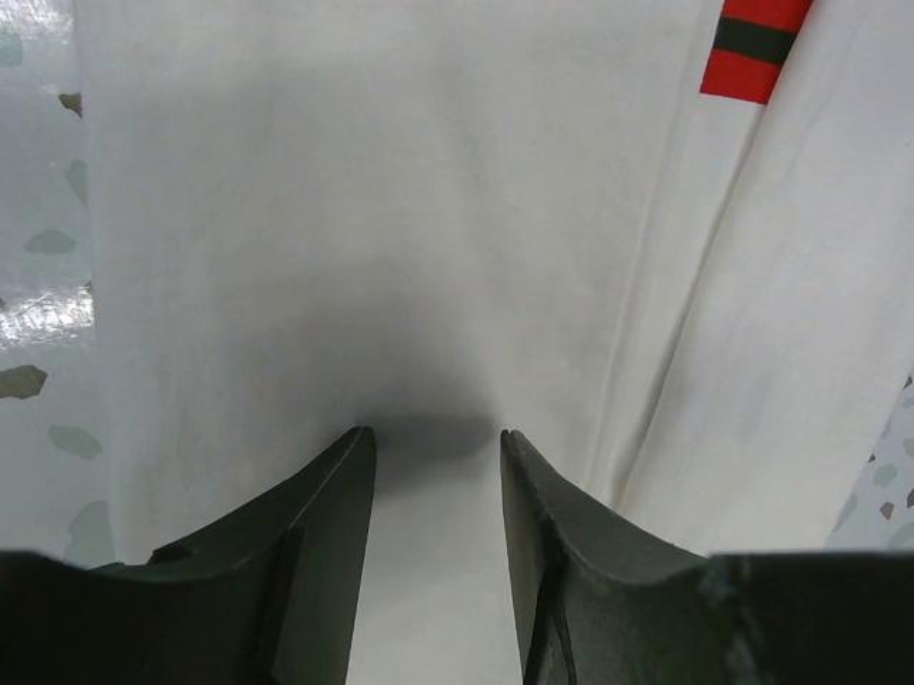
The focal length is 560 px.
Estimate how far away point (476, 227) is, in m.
0.137
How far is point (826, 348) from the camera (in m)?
0.200
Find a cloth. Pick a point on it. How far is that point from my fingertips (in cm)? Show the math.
Where the fingertips would meet: pixel (435, 439), depth ≈ 14.8 cm
Cloth: pixel (376, 214), depth ≈ 12.8 cm
Ahead = object depth − fingertip depth = 12.8 − 14.8 = -2.0 cm
Right of the fingertips ≈ -1.3 cm
Down from the fingertips ≈ -5.5 cm
Distance = √(ahead² + right² + down²) = √((-2.0)² + (-1.3)² + (-5.5)²) = 6.0 cm
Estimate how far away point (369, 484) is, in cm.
13.5
